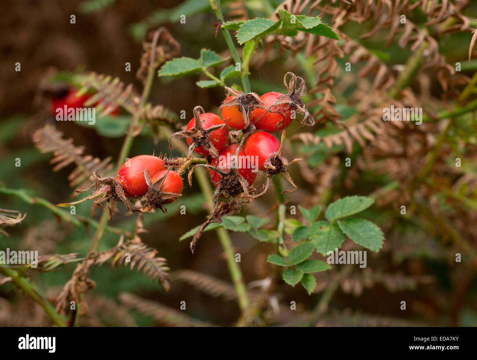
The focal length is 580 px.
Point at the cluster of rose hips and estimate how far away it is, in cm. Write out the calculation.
Location: (217, 154)
Edges: (110, 208), (305, 108)
Size in pixels = √((305 - 110)² + (208 - 108)²) = 219 px
Physical size ≈ 6.7 cm
Distance = focal length × physical size / size in pixels = 580 × 6.7 / 219 = 17.7 cm
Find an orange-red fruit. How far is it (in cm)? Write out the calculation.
Location: (137, 174)
Edges: (123, 188), (156, 156)
Size in pixels = √((156 - 123)² + (188 - 156)²) = 46 px
Physical size ≈ 1.4 cm
Distance = focal length × physical size / size in pixels = 580 × 1.4 / 46 = 17.7 cm
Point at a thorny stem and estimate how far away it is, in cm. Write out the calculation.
Location: (130, 137)
Edges: (93, 249), (158, 30)
Size in pixels = √((158 - 93)² + (249 - 30)²) = 228 px
Physical size ≈ 9.7 cm
Distance = focal length × physical size / size in pixels = 580 × 9.7 / 228 = 24.7 cm
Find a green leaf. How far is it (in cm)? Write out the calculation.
Location: (305, 25)
Edges: (280, 17), (338, 36)
Size in pixels = √((338 - 280)² + (36 - 17)²) = 61 px
Physical size ≈ 1.9 cm
Distance = focal length × physical size / size in pixels = 580 × 1.9 / 61 = 18.1 cm
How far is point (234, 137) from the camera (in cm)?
18.6
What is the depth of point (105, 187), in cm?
17.9
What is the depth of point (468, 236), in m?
0.30
